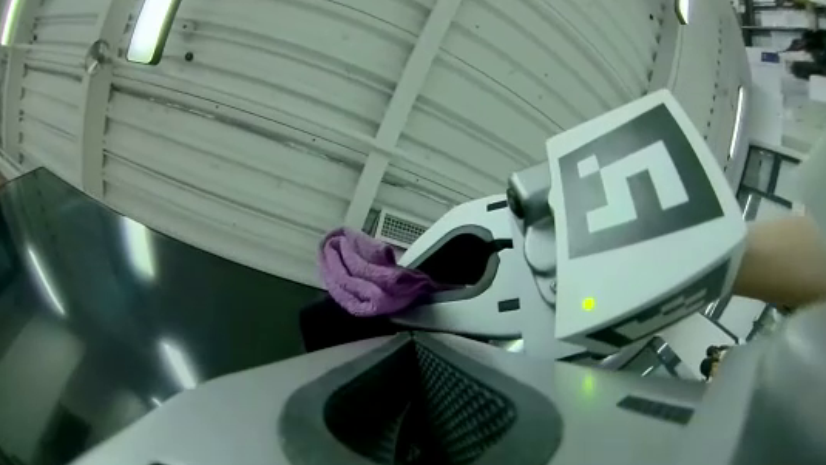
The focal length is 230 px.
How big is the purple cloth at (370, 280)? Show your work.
Actual size ≈ 6.9 cm
Edges: (322, 243), (406, 308)
Size in pixels = √((406 − 322)² + (308 − 243)²) = 106 px
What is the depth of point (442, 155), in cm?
134.0
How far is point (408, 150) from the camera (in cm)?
130.1
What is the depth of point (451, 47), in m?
1.110
